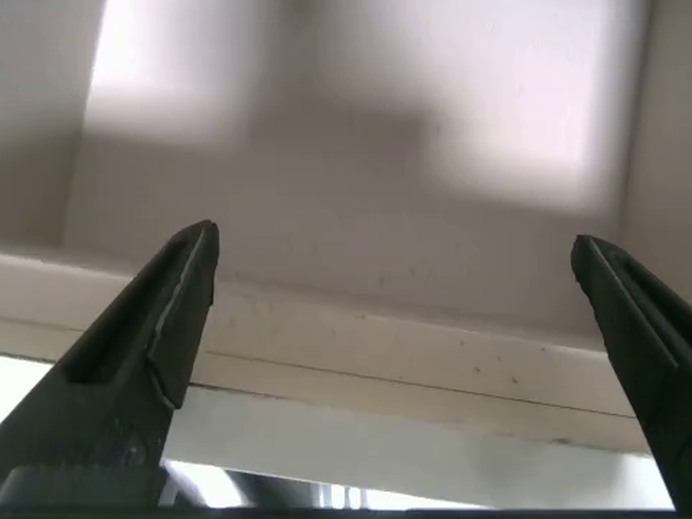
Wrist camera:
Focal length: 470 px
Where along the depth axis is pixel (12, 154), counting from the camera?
~318 mm.

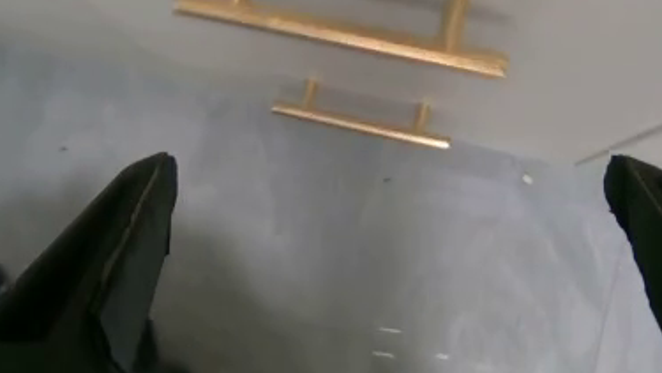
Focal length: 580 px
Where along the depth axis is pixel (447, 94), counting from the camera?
~411 mm.

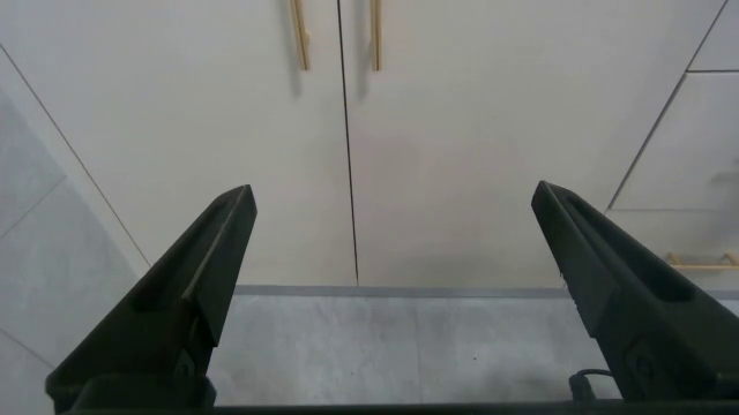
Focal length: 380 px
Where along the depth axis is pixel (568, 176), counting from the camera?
~543 mm.

